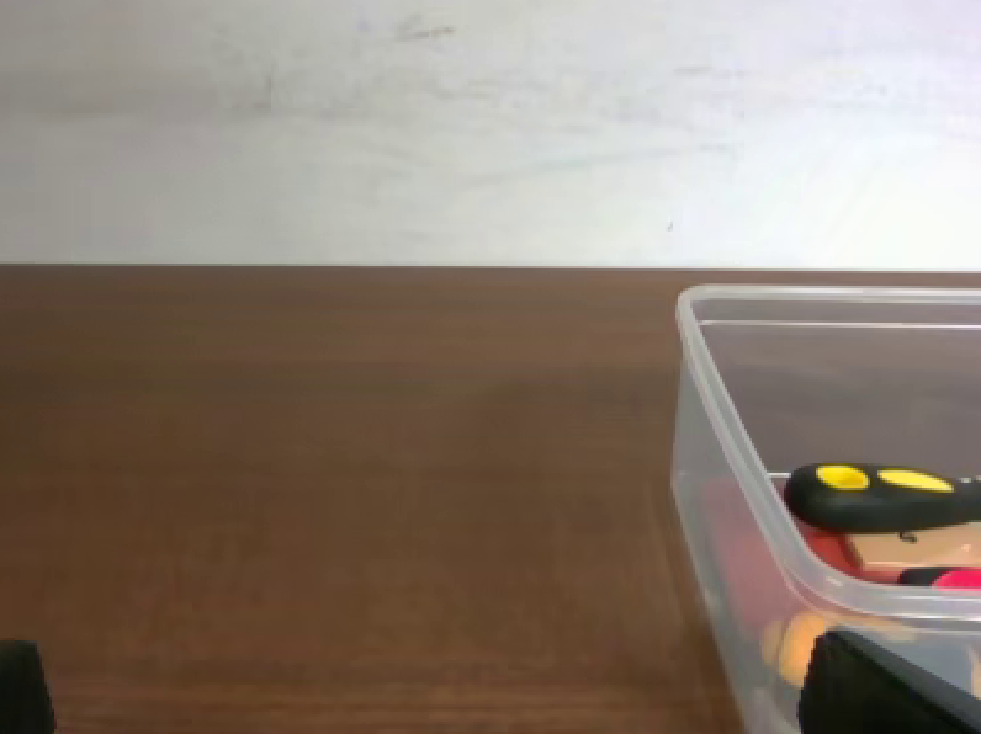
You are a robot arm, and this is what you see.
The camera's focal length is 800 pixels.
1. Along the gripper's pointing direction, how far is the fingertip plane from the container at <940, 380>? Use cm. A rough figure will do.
28
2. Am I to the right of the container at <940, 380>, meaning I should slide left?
No.
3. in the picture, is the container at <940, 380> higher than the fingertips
Yes.
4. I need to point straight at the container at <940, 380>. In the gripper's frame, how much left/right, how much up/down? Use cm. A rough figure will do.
right 24; down 9
